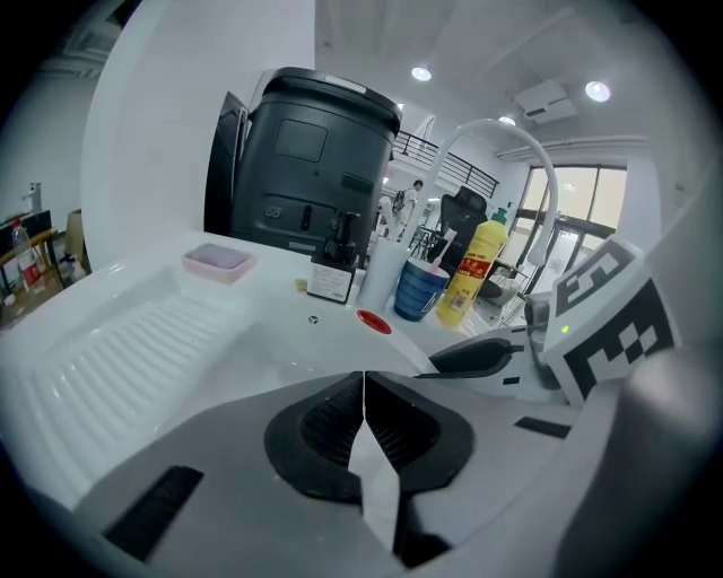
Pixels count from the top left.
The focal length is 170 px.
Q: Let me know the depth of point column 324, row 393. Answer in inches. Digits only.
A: 2.8
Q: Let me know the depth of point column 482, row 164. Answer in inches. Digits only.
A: 169.6
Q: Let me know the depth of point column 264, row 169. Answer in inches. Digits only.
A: 17.2
